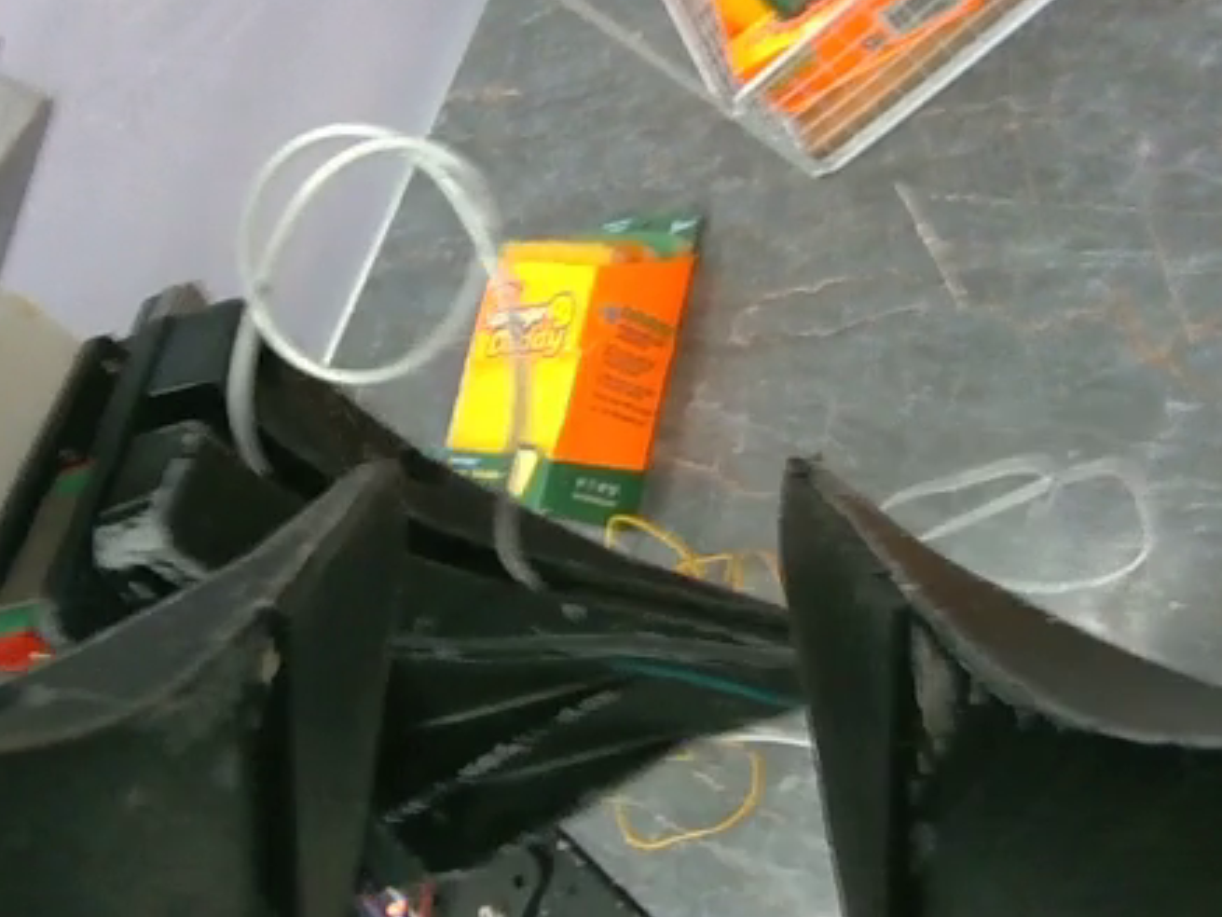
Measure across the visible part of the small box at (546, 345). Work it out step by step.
Real size ≈ 9.4 cm
Opposite edges: (475, 329), (666, 374)
Size in pixels = √((666 - 475)² + (374 - 329)²) = 196 px
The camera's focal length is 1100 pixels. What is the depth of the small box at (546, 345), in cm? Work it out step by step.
Distance = focal length · real size / size in pixels = 1100 · 9.4 / 196 = 52.8 cm
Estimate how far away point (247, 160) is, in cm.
72.2
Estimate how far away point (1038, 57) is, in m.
0.451
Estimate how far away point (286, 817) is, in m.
0.086
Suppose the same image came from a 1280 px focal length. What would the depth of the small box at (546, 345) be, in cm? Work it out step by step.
Distance = focal length · real size / size in pixels = 1280 · 9.4 / 196 = 61.4 cm
